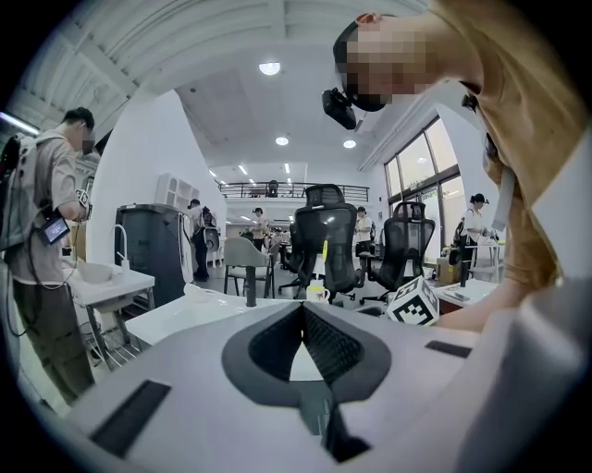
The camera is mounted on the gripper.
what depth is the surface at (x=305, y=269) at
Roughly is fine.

4 ft

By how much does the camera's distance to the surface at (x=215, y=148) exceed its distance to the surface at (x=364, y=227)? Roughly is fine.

8 ft

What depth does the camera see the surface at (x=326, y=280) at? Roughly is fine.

3 ft

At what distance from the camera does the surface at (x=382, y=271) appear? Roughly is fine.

4 ft

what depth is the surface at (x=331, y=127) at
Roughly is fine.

14 ft

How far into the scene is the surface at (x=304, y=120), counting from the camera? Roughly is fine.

14 ft

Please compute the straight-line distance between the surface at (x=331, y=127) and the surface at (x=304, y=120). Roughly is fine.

3 ft

